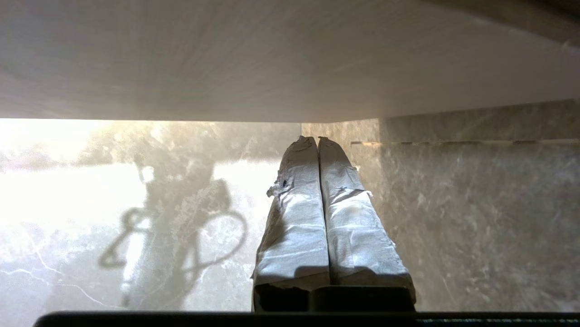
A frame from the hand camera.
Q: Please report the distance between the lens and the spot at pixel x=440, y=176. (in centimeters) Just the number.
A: 31.3
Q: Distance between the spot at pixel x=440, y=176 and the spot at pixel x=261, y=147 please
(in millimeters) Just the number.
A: 323
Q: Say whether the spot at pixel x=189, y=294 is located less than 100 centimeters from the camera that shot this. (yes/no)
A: Yes.
